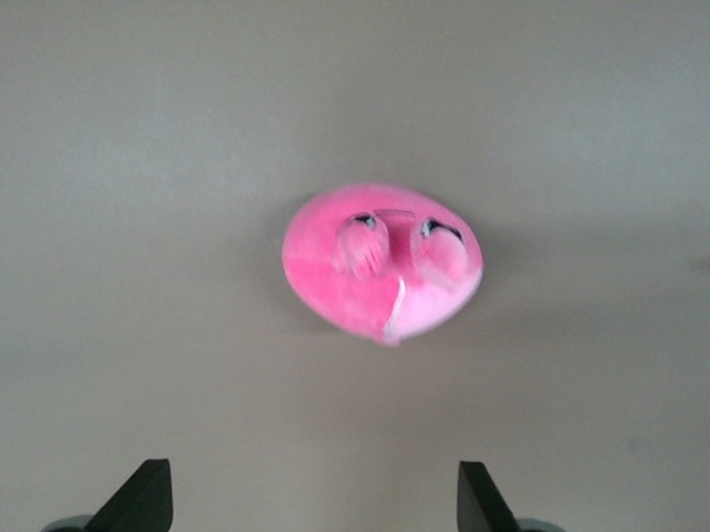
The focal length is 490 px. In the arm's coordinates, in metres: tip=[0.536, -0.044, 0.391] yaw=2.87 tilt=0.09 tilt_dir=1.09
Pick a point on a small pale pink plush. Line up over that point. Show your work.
Small pale pink plush: at (381, 260)
Spot straight below the gripper: (340, 316)
Gap right in the picture ≈ 0.036 m
Gap up in the picture ≈ 0.057 m
Picture right, in the arm's axes = (cos(yaw), sin(yaw)) = (cos(2.87), sin(2.87)) = (-0.963, 0.268)
Picture up, in the arm's axes = (-sin(yaw), cos(yaw)) = (-0.268, -0.963)
Move = gap right · picture right + gap up · picture up = 0.036 · (-0.963, 0.268) + 0.057 · (-0.268, -0.963) = (-0.050, -0.045) m
New position = tip + move = (0.536, -0.044) + (-0.050, -0.045) = (0.486, -0.089) m
Distance to move = √((-0.050)² + (-0.045)²) = 0.067 m
Lined up before the move (within 0.02 m)? 0.067 ≥ 0.02, so no
